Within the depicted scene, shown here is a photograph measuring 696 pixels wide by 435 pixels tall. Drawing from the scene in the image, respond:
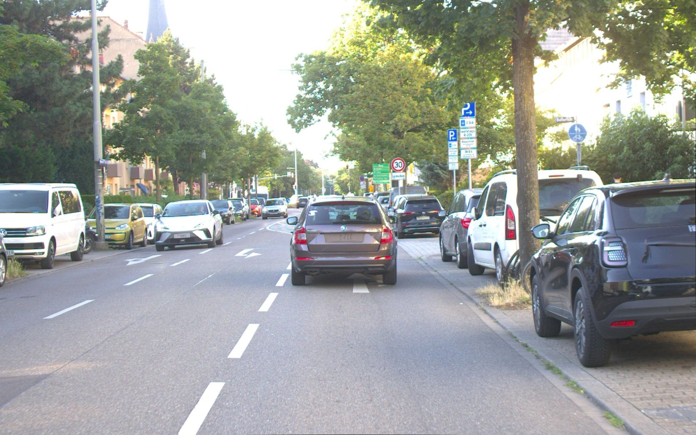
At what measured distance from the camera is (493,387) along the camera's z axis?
987 cm

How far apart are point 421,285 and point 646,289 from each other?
10.6 metres

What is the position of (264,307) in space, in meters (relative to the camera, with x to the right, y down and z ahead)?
(-1.07, 1.25, 16.50)

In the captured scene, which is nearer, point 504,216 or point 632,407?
point 632,407

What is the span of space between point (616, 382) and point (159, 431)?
377 centimetres

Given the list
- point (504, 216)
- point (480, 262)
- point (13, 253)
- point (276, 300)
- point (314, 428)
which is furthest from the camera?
point (13, 253)

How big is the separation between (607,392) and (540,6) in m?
8.85

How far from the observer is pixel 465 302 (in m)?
17.2

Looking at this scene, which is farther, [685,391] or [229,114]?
[229,114]

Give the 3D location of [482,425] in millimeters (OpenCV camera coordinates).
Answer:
(913, 1406, 8289)

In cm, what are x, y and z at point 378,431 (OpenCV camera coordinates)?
(21, 139, 793)

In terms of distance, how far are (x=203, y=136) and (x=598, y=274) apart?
51.4 m

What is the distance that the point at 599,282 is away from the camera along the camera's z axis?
994cm

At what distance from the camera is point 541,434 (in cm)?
791

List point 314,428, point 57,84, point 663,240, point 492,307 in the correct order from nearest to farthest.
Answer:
point 314,428
point 663,240
point 492,307
point 57,84

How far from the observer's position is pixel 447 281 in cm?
2109

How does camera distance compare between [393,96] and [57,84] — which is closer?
[57,84]

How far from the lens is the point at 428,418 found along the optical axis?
8.51 meters

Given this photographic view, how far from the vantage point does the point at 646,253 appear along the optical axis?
32.6 feet

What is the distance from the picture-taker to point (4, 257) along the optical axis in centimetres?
2297

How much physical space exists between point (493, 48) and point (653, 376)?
8546 mm

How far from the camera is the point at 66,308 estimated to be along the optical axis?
57.7 feet

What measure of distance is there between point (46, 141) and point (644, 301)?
38777mm
